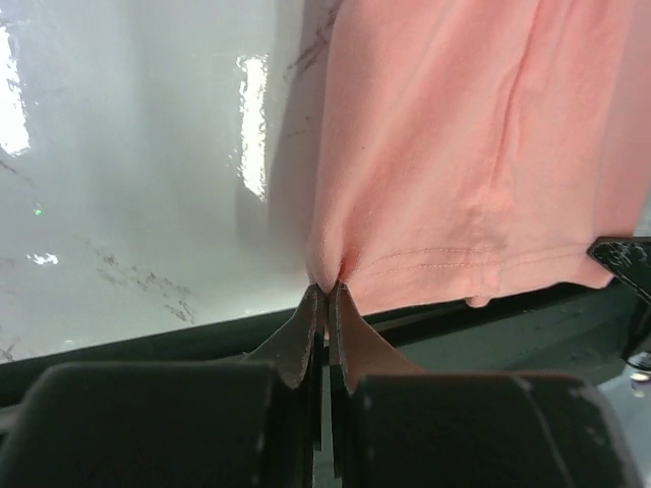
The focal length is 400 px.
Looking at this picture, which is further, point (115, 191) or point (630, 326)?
point (630, 326)

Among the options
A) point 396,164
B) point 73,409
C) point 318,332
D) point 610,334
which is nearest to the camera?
point 73,409

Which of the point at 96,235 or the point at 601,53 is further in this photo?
the point at 601,53

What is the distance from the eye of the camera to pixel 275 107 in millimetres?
130

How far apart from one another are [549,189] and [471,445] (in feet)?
0.67

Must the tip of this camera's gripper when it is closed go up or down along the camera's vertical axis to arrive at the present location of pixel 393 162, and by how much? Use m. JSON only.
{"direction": "up", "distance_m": 0.050}

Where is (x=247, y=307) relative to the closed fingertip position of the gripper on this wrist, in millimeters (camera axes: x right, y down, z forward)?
(-32, 6, 10)

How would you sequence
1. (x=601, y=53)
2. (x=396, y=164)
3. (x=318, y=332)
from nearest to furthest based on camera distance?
(x=318, y=332)
(x=396, y=164)
(x=601, y=53)

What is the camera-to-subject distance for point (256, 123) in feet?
0.42

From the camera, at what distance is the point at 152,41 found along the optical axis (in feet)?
0.35

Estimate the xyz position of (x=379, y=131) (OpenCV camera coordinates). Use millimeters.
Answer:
(17, -39, 137)

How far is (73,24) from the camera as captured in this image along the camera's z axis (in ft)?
0.32

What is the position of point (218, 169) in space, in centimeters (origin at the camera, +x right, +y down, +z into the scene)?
(-3.7, -2.5, 13.0)

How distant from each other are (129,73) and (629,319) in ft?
1.30

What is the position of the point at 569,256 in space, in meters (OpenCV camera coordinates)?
(0.140, 0.007, 0.232)

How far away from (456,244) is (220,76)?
120 mm

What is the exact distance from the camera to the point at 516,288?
217 millimetres

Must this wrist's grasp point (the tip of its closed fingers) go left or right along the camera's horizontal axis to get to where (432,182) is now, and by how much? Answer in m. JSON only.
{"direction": "right", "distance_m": 0.043}

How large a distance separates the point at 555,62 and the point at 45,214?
0.659ft

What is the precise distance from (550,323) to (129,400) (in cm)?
30.0

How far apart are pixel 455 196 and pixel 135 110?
4.97 inches

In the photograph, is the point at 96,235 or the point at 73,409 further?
the point at 96,235

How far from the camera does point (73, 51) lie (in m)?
0.10

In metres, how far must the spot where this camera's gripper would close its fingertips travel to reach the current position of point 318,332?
0.05

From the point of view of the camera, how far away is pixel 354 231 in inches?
5.83

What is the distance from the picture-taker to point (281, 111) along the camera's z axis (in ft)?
0.43

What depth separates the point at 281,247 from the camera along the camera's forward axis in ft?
0.51
